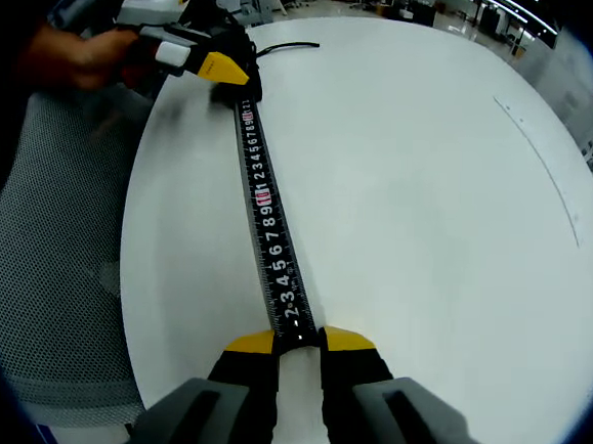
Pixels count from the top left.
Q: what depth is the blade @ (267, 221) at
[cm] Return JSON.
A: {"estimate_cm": 14.1}
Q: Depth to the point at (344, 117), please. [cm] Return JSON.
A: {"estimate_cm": 19.8}
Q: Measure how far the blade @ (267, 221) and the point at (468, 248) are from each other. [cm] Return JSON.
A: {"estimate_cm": 16.1}
